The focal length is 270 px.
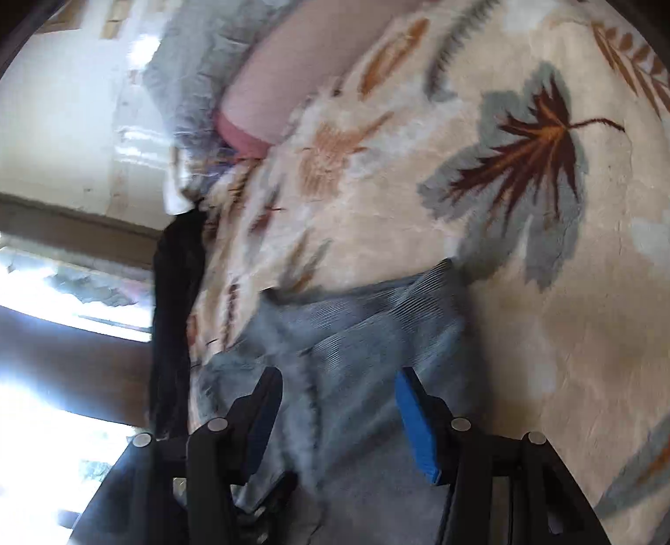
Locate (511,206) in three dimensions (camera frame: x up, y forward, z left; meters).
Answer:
(0.037, 0.116, -0.091)

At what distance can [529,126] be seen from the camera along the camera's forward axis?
0.109 meters

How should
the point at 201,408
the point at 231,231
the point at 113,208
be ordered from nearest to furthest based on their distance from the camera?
1. the point at 201,408
2. the point at 231,231
3. the point at 113,208

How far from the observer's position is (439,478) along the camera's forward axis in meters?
0.057

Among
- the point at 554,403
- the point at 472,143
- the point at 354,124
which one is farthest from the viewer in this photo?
the point at 354,124

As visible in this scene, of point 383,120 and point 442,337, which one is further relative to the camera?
point 383,120

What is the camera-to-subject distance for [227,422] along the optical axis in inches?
2.78

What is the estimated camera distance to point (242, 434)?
6.8cm

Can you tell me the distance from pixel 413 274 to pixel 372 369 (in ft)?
0.203

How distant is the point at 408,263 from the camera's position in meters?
0.165

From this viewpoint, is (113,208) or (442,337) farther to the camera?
(113,208)

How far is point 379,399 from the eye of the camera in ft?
0.452

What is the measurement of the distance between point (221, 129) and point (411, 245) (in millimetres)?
624

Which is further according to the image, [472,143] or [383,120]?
[383,120]

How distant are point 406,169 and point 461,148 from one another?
1.83 inches

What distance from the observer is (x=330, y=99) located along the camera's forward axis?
34.7 centimetres

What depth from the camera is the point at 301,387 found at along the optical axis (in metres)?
0.184

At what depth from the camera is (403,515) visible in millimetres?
94

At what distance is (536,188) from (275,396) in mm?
157

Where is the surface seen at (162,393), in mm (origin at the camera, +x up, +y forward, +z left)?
(-303, 546, 454)

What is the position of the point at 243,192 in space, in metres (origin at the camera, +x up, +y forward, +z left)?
(0.193, 0.596, 0.215)

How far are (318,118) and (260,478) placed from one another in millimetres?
462

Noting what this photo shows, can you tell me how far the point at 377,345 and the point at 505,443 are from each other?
9.2 cm
